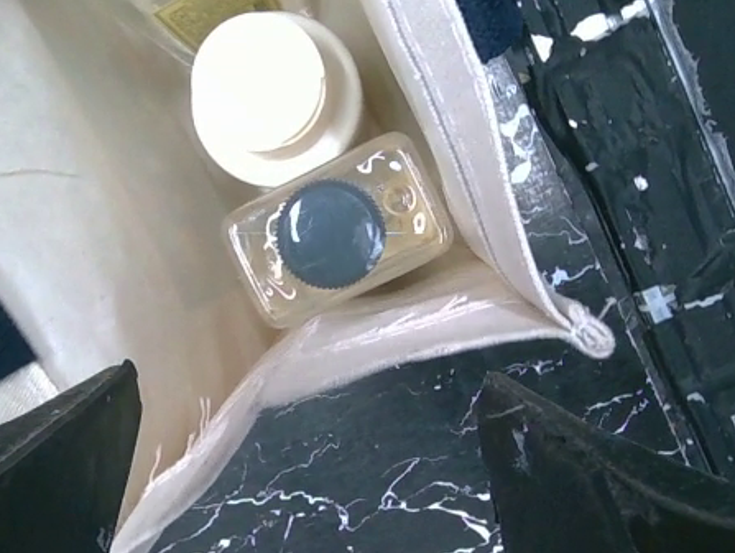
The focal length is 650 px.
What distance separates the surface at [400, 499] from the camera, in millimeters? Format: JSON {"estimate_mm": 399}
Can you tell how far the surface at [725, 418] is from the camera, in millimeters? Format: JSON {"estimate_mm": 389}
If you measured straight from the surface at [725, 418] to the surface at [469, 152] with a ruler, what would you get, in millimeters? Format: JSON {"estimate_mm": 325}
